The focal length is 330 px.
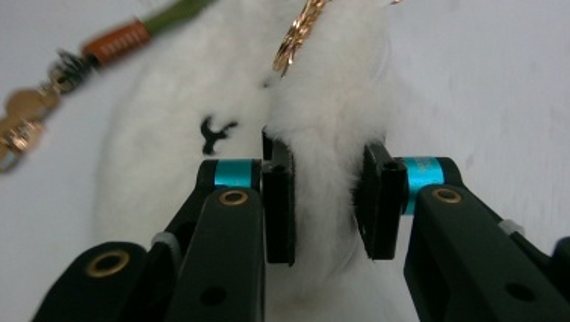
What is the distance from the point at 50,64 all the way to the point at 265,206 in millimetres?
197

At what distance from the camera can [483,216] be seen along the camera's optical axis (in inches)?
2.57

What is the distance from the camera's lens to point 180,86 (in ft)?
0.56

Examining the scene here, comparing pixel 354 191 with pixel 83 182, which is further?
pixel 83 182

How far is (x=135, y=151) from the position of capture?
15.5cm

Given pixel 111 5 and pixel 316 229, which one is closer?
pixel 316 229

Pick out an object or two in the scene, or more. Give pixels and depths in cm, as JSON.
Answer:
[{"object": "fur", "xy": [322, 97], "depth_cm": 9.9}, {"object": "keychain", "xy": [88, 47], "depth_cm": 19.0}]

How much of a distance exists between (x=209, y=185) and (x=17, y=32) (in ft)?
0.78

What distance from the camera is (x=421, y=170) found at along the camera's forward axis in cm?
8.5

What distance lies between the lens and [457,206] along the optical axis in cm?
7.0

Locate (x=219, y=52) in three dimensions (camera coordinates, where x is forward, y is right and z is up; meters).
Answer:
(0.176, -0.034, 0.058)

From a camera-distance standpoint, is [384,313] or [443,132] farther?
[443,132]

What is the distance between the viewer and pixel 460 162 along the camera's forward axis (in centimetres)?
12.7

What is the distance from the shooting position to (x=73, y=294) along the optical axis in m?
0.05

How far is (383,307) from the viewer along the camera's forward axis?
0.11 m

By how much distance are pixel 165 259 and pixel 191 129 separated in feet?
0.32

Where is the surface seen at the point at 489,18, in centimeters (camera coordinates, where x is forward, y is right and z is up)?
(16.4, 10.4, 7.2)

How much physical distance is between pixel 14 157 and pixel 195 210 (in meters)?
0.15
